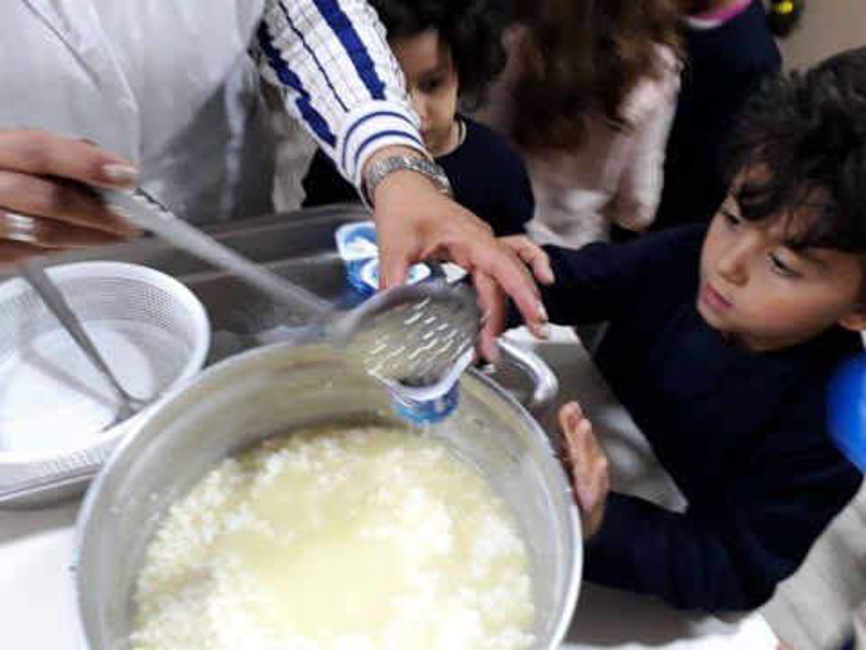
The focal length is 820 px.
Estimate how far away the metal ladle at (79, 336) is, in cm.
70.4
